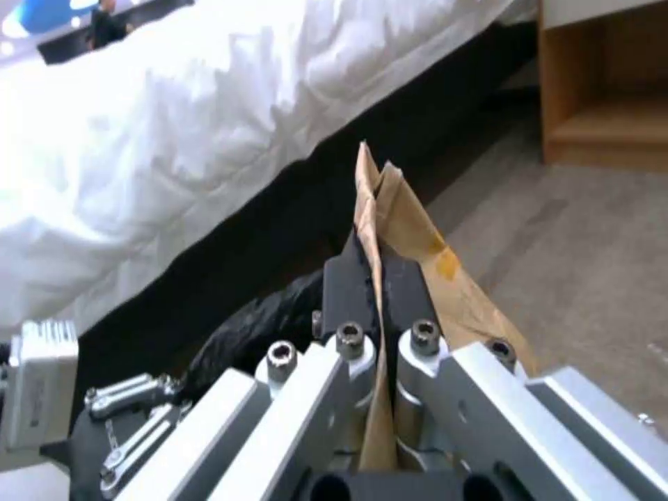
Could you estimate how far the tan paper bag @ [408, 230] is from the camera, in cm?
15.3
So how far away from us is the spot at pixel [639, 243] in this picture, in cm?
63.9
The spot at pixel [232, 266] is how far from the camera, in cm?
61.9
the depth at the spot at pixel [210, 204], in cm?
53.2
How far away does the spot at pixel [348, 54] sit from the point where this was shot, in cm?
60.7
